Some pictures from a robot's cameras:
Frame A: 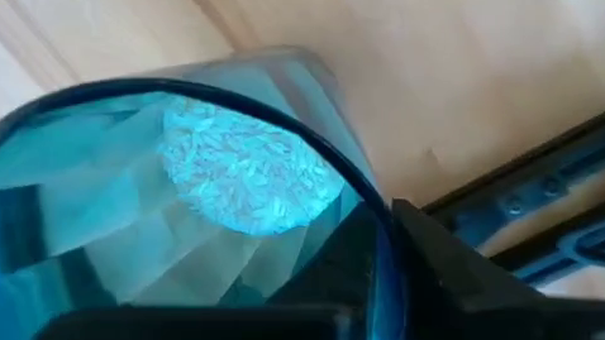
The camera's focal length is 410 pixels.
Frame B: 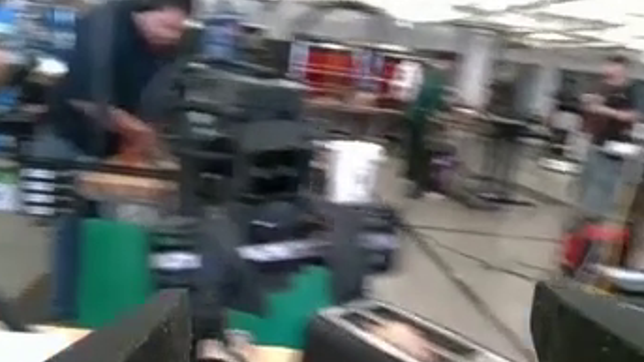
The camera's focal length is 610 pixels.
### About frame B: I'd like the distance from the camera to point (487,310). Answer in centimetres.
Maybe 377.4 cm.

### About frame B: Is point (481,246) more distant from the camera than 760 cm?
No

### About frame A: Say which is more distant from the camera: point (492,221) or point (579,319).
Point (492,221) lies farther out.

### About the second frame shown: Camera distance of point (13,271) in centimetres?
I'd estimate 298.1 cm.

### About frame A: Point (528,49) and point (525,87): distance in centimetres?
2.0 cm or so.

